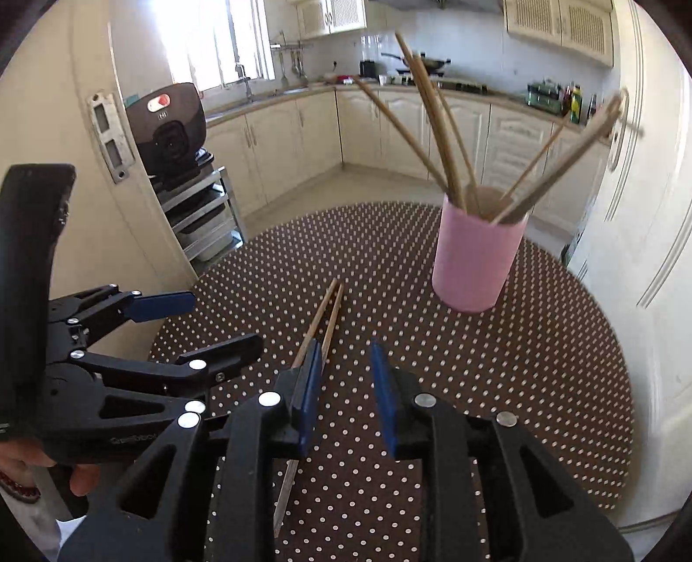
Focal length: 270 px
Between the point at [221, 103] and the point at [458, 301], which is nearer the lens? The point at [458, 301]
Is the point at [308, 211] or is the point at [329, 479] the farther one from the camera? The point at [308, 211]
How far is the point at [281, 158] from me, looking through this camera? 165.6 cm
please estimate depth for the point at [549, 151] 108.5 cm
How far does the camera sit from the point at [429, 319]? 25.4 cm
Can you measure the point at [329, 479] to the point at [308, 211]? 169.6 cm
